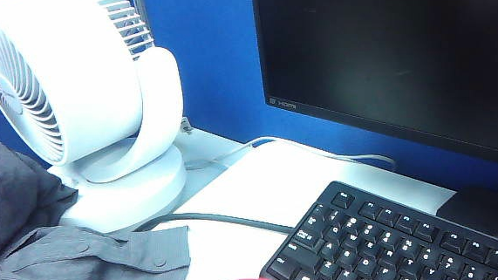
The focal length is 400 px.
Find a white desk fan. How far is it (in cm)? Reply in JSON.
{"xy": [85, 81], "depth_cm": 41.7}
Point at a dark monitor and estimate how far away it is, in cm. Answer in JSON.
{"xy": [422, 46], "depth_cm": 28.9}
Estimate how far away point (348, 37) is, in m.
0.320
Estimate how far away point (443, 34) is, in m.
0.276
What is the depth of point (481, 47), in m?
0.266
